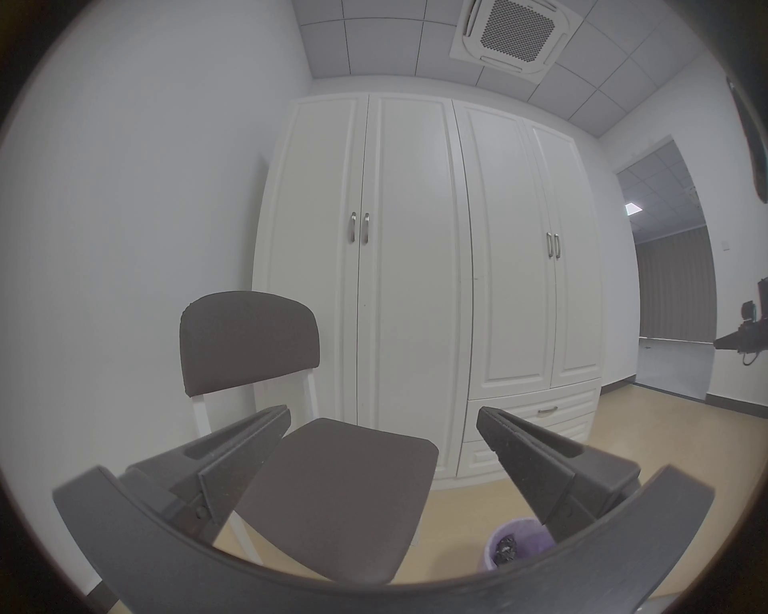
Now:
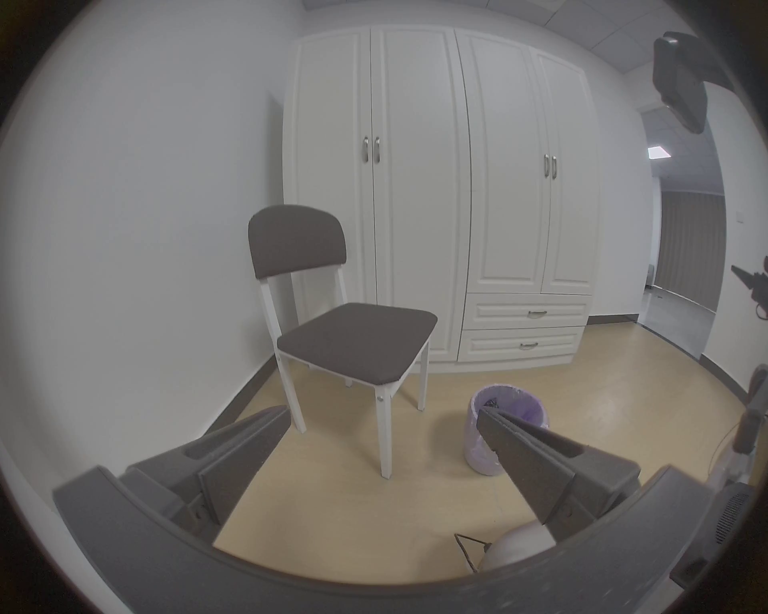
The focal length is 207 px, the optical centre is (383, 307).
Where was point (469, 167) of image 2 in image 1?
[470, 252]
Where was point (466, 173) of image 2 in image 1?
[467, 259]
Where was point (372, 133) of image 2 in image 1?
[361, 209]
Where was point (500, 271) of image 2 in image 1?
[507, 370]
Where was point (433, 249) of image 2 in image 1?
[429, 350]
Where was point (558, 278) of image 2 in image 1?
[567, 367]
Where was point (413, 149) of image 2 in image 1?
[407, 230]
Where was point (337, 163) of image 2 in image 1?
[318, 241]
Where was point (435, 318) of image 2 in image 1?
[434, 450]
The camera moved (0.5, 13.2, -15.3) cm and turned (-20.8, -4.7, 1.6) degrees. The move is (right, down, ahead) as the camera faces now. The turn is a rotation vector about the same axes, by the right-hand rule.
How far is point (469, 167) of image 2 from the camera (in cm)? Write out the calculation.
Match in image 1: (470, 252)
Lens distortion: too large to triangulate
Depth by eye ≈ 70.7 cm
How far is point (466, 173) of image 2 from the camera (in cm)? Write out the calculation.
Match in image 1: (467, 259)
Lens distortion: too large to triangulate
Depth by eye ≈ 71.6 cm
